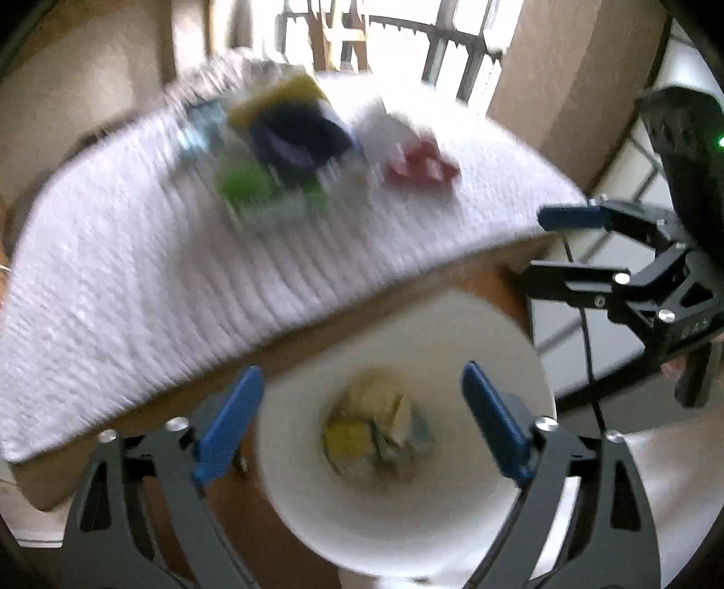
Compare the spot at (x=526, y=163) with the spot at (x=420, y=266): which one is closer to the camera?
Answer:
spot at (x=420, y=266)
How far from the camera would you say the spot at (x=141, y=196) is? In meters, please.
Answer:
0.161
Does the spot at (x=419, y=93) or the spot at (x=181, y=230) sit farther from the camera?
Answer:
spot at (x=419, y=93)
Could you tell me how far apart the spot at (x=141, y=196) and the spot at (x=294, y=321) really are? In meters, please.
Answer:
0.172
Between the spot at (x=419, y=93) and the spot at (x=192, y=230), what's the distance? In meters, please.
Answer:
0.399
